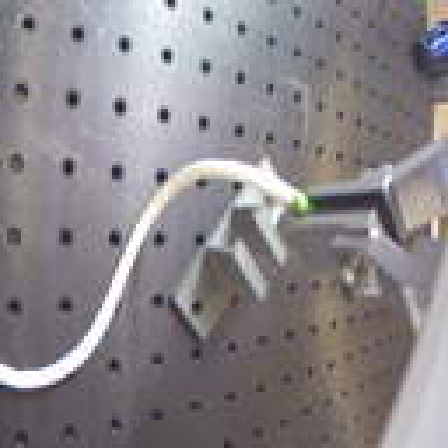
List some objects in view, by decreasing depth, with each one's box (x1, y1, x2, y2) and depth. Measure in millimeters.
1. blue object: [424, 21, 448, 63]; 342 mm
2. gray metal bracket: [175, 186, 287, 340]; 194 mm

